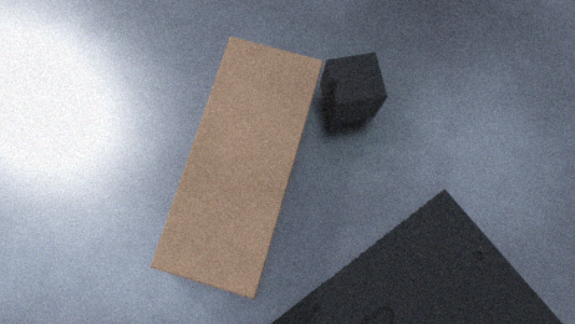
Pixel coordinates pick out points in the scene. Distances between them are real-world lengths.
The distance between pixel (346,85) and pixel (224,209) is 12.4 centimeters.
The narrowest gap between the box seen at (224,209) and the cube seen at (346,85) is 0.7 centimeters.
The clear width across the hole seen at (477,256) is 0.8 centimeters.
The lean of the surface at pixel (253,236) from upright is 90 deg.
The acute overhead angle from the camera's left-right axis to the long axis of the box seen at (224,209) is 75 deg.
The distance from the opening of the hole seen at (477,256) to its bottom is 0.3 centimeters.
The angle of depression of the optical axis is 71 deg.
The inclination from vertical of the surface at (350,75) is 90 deg.
